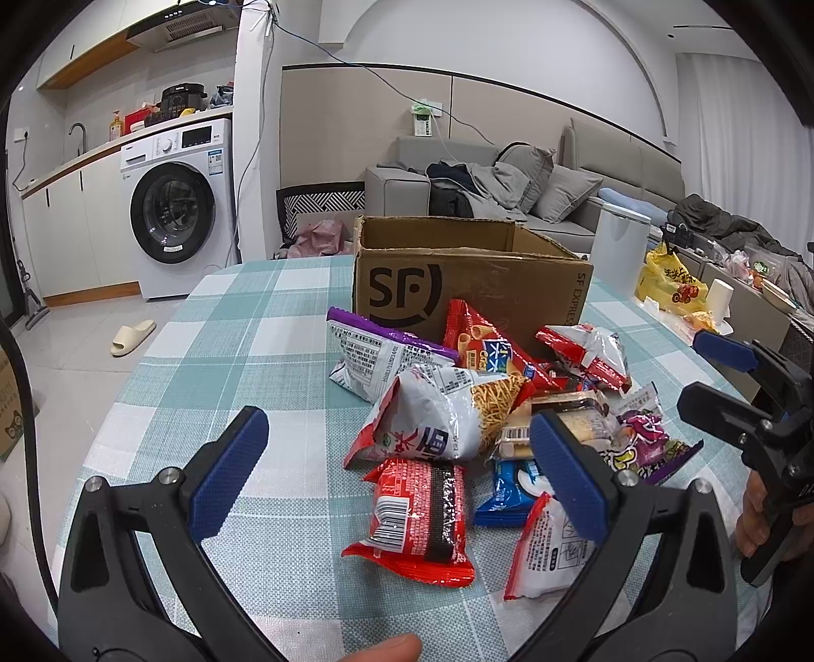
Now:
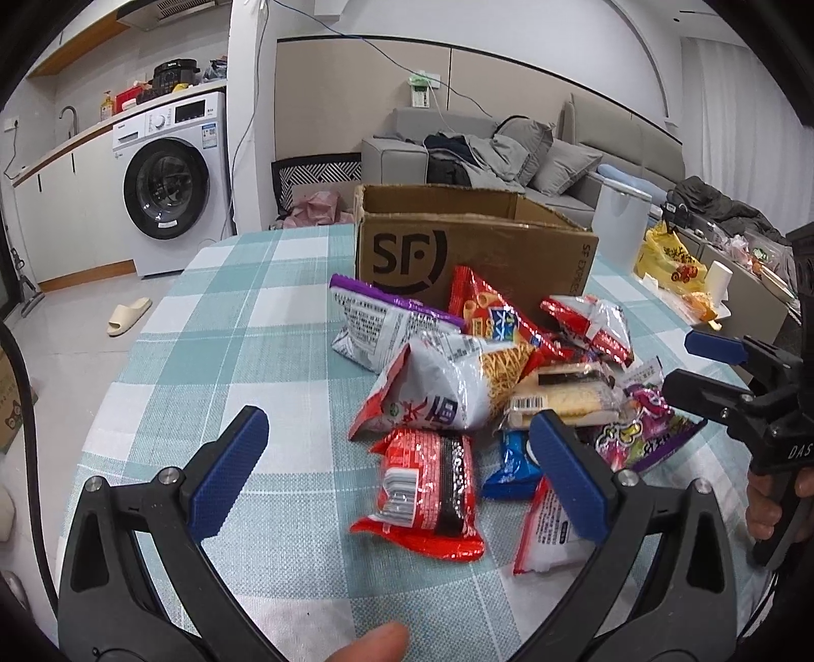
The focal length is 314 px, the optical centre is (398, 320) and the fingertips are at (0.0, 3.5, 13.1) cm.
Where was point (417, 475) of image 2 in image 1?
[407, 503]
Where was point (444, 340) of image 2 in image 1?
[436, 372]
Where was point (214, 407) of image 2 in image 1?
[214, 432]
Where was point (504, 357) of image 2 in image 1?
[495, 388]
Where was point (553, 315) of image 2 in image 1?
[549, 345]
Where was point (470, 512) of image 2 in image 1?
[460, 539]
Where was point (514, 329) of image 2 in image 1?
[508, 360]
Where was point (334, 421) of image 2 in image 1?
[330, 450]
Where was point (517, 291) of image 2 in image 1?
[513, 321]
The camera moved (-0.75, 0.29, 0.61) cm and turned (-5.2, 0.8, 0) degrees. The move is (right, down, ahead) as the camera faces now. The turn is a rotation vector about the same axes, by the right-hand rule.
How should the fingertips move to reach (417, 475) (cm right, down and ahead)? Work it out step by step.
Same point in image 1: (407, 503)
Lens distortion: significant, but it mostly cancels in the depth
Without the rotation = (407, 503) rotated by (5.2, -0.8, 0) degrees = (402, 467)
Shift in x = 402 − 417 = -15 px
Pixels from centre = 402 − 398 = 4 px
Depth = (focal length × move right − pixels from centre × move ahead) ÷ shift = (314 × (-0.75) − 4 × 0.61) ÷ (-15) = (-235.5 − 2.44) ÷ (-15) = -237.94 ÷ (-15) = 15.9 cm
Right of the camera ≈ 1.0 cm
Down from the camera ≈ 8.6 cm
Offset = (right, down, depth) − fingertips = (1.0, 8.6, 15.9) − (0.0, 3.5, 13.1) = (1.0, 5.1, 2.8) cm
Between the fingers? no
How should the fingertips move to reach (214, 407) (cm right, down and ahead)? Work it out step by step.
Same point in image 1: (214, 432)
Lens distortion: too large to triangulate
Estimated depth ≈ 23.2 cm
Right of the camera ≈ -16.1 cm
Down from the camera ≈ 7.6 cm
Offset = (right, down, depth) − fingertips = (-16.1, 7.6, 23.2) − (0.0, 3.5, 13.1) = (-16.1, 4.1, 10.1) cm
Between the fingers? no
